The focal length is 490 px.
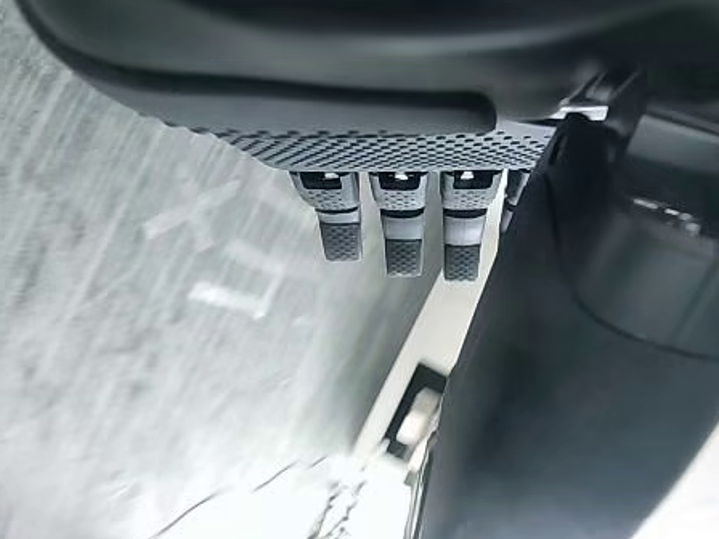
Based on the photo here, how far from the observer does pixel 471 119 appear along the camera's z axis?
0.07 metres

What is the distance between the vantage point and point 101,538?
3.933 ft

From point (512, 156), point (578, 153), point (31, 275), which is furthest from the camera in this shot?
point (31, 275)

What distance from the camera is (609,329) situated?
0.06 metres

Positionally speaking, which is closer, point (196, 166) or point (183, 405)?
point (196, 166)

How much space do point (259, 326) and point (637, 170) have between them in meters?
1.36

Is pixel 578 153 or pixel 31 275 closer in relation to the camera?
pixel 578 153

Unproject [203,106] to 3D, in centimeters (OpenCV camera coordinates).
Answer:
(-2.3, -2.4, 7.7)

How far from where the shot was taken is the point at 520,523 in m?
0.08

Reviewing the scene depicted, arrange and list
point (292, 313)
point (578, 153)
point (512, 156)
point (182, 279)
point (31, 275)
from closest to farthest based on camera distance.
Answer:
point (578, 153) → point (512, 156) → point (31, 275) → point (182, 279) → point (292, 313)

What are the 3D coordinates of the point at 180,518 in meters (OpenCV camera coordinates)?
(-0.481, 0.685, 1.454)

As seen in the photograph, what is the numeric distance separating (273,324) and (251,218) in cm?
38.9

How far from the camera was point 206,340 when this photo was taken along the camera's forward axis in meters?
1.21

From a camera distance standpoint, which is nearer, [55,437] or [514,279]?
[514,279]

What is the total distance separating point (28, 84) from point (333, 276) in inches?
39.36

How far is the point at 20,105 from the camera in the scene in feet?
2.25

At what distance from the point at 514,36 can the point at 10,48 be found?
77.2cm

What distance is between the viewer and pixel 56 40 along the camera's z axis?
0.237ft

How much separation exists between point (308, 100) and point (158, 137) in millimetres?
873

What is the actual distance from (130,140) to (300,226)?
1.769 feet

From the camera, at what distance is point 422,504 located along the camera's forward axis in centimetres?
9.0

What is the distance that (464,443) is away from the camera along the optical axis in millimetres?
77

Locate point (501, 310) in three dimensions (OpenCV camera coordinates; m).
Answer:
(0.020, 0.006, 0.067)
